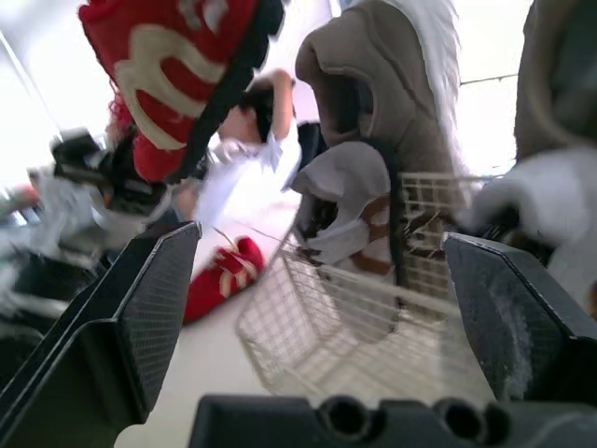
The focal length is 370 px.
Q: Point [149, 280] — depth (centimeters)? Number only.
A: 7.0
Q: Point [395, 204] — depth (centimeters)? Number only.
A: 26.2
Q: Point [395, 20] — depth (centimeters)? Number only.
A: 23.1
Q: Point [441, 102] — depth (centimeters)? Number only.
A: 25.3
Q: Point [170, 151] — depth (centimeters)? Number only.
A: 16.9
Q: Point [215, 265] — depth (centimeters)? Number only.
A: 55.0
